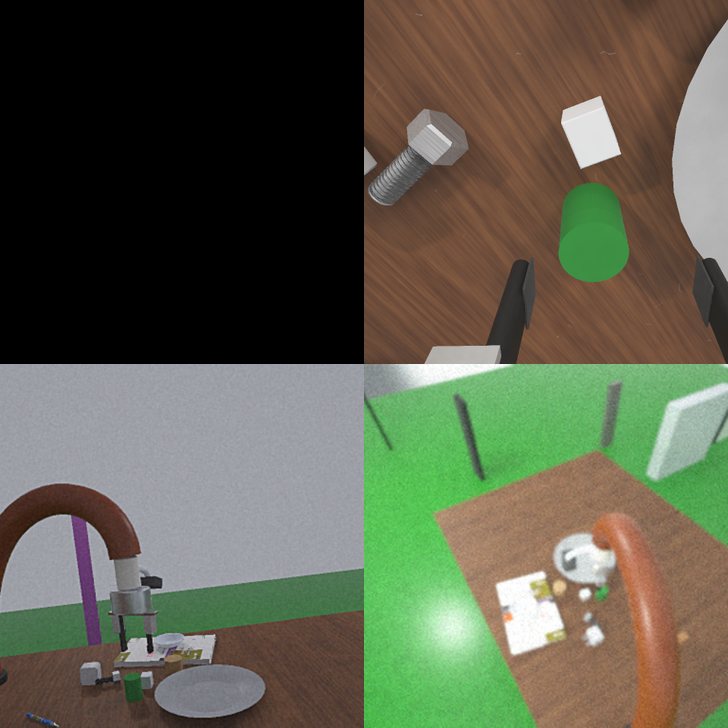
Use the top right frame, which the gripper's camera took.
1. Where does the block located at column 590, row 132 sit laterally compared with the fingertips? Reply in plain English.
For the block located at column 590, row 132: 0.9 cm to the left.
2. lateral delta fingertips to the cylinder located at column 592, row 234
Tell me briefly.
Close to 0.8 cm to the left.
3. How far laterally do the gripper fingers have to travel to be aligned with the bolt located at column 427, row 147? Tell me briefly.
Estimate: 8.9 cm to the left.
4. Does the TCP fall short of the cylinder located at column 592, row 234 after 10 cm along its heading? (yes/no)
No
5. What's the forward offset of the bolt located at column 427, row 147 from the fingertips along the tool axis? Tell me briefly.
The bolt located at column 427, row 147: 6.5 cm.
